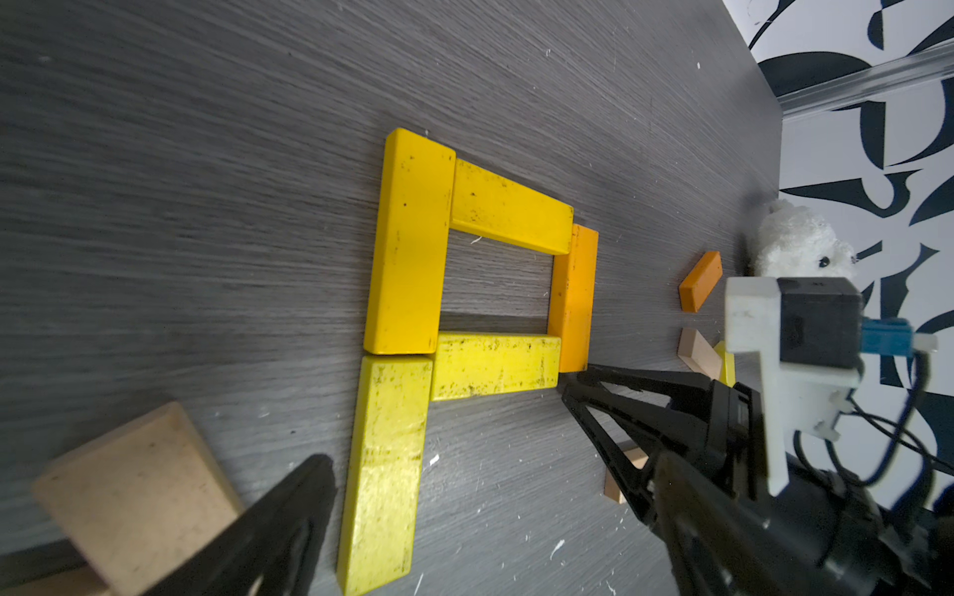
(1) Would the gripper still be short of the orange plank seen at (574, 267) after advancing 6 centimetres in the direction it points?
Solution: Yes
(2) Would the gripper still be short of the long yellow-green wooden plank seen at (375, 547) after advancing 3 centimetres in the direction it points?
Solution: No
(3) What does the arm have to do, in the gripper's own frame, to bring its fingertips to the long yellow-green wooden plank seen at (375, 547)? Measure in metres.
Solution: left 0.045, down 0.065 and forward 0.015
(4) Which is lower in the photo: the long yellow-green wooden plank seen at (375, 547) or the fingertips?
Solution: The long yellow-green wooden plank seen at (375, 547)
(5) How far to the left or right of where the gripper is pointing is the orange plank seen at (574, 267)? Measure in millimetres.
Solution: right 58
